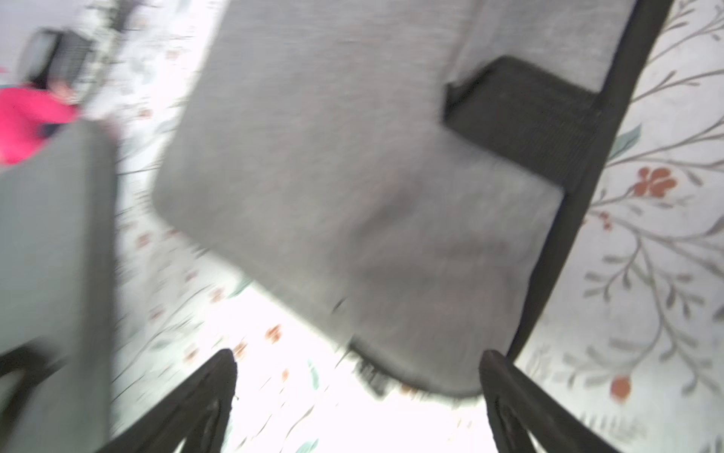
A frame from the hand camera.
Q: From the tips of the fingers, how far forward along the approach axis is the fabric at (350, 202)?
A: 7.8cm
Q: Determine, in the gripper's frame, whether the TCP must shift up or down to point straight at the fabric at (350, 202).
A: up
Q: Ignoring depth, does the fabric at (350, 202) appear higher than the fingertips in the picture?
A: yes
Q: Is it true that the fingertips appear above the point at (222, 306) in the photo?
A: no
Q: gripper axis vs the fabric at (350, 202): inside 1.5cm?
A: no
